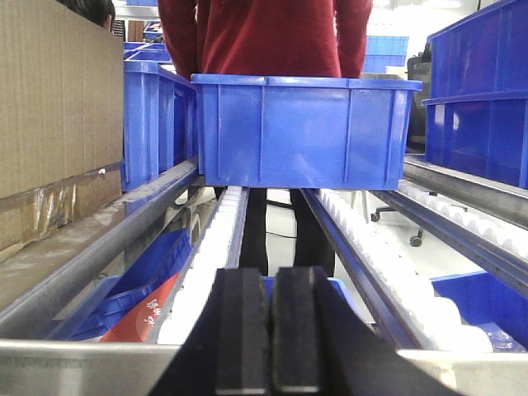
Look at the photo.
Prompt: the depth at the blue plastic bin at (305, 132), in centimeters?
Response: Roughly 63.6 centimeters.

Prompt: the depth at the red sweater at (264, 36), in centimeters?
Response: Roughly 87.5 centimeters.

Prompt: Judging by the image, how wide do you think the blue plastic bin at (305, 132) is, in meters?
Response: Roughly 0.172 meters.

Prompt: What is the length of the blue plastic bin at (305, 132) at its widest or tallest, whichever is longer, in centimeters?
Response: Roughly 33.1 centimeters.

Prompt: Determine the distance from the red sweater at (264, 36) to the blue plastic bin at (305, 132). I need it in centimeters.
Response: Roughly 34.1 centimeters.

